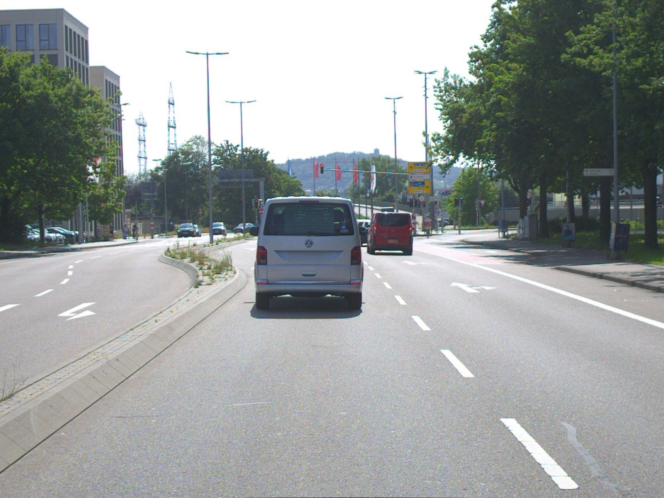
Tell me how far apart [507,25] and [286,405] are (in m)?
58.0

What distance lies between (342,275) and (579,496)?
15351 millimetres

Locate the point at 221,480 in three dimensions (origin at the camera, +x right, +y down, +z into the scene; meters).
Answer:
(-0.67, 1.39, 8.58)

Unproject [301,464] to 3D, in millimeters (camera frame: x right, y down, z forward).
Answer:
(-194, 1372, 9107)

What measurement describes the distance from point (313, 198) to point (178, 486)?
1539 cm

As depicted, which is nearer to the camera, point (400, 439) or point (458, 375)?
point (400, 439)

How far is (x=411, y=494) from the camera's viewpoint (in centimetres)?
805

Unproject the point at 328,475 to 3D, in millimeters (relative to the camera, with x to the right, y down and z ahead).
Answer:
(-19, 1407, 8879)

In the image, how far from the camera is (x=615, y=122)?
180 feet

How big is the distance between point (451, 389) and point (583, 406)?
4.98 ft

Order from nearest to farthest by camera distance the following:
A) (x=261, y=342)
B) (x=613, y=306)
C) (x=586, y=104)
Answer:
(x=261, y=342)
(x=613, y=306)
(x=586, y=104)

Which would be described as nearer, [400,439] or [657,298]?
[400,439]

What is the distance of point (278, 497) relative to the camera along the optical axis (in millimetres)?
7998

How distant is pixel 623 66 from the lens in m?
50.0

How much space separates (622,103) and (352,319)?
2861cm

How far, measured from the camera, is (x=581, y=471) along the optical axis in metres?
8.93

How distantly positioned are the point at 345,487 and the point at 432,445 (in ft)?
5.71

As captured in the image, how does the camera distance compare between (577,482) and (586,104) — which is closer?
(577,482)

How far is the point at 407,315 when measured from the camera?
23.4m

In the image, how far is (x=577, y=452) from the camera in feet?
31.6

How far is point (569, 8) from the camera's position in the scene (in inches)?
2227

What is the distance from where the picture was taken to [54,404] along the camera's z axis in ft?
35.3

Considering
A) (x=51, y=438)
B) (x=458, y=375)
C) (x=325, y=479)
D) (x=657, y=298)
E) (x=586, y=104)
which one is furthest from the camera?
(x=586, y=104)
